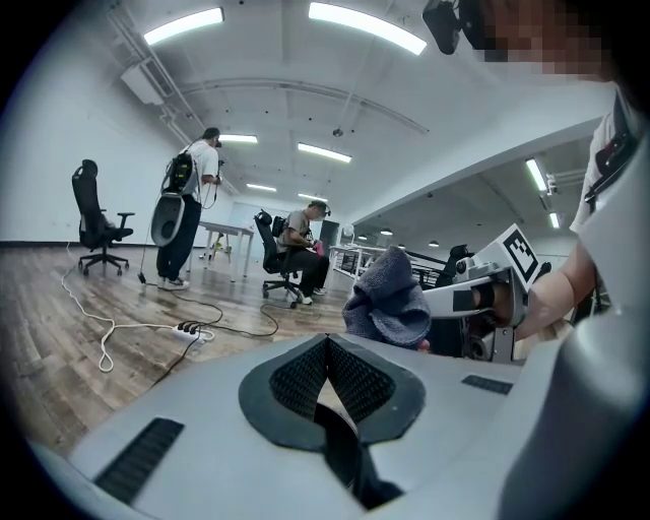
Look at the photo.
**depth from camera for point column 281, row 184
[meters]**
The distance between the camera and point column 281, row 184 comes out to 5.34 m.

**depth from camera for point column 309, row 329
[meters]**
The distance between the camera and point column 309, row 329 comes out to 1.15 m.

**depth from camera for point column 408, row 189
[meters]**
The distance between the camera and point column 408, row 189 comes out to 2.59 m.

**depth from camera for point column 235, row 131
[meters]**
The distance between the camera and point column 235, row 131 comes out to 2.95 m.

**depth from camera for point column 243, row 147
[meters]**
The distance between the camera and point column 243, row 147 comes out to 3.58 m.

**depth from camera for point column 321, row 306
[meters]**
The distance between the camera and point column 321, row 306 comes out to 1.77 m.

**How far does point column 344, row 191 lie from the point of view of this shot in meters?**
In this image, the depth of point column 344, row 191 is roughly 5.03 m.

